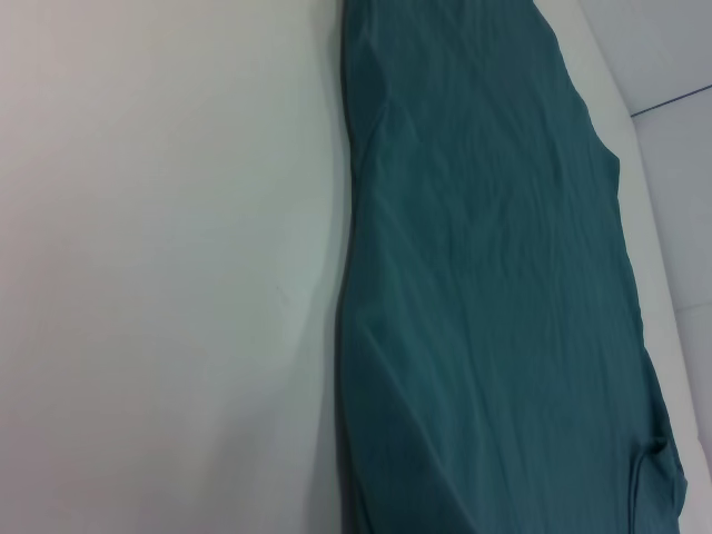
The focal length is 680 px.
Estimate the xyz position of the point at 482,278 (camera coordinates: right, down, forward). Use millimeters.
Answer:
(71, 4, 361)

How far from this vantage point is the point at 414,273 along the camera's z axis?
289 millimetres

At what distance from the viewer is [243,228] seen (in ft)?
0.68

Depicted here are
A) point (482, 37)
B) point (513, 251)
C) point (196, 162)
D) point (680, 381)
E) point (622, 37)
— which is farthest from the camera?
point (622, 37)

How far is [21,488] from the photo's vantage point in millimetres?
130

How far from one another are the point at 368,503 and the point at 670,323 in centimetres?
81.6

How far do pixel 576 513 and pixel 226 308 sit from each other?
0.28 m

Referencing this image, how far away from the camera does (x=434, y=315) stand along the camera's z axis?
0.30 m

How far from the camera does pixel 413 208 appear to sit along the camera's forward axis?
0.31 metres

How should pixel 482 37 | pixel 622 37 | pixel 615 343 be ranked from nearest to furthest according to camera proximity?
pixel 482 37 < pixel 615 343 < pixel 622 37

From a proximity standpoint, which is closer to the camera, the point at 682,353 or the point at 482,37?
the point at 482,37

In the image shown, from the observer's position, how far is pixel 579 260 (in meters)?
0.56

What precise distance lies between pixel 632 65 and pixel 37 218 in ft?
3.64

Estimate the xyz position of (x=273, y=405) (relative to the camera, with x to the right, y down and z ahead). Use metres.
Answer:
(-0.022, 0.039, 0.198)

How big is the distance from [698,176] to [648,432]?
0.62m

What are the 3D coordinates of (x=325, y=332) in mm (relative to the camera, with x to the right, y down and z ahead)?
(-8, 21, 231)

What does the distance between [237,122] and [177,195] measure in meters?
0.04

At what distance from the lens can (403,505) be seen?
0.22 m

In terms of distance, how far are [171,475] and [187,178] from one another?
82 millimetres

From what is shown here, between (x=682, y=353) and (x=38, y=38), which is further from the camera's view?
(x=682, y=353)

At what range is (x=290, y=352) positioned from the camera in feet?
0.69

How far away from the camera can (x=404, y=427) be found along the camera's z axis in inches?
9.03

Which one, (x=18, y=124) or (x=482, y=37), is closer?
(x=18, y=124)
